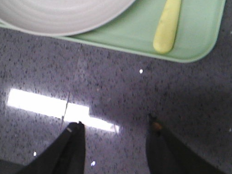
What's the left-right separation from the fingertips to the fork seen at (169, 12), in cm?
6 cm to the right.
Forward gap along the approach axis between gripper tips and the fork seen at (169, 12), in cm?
About 16 cm.
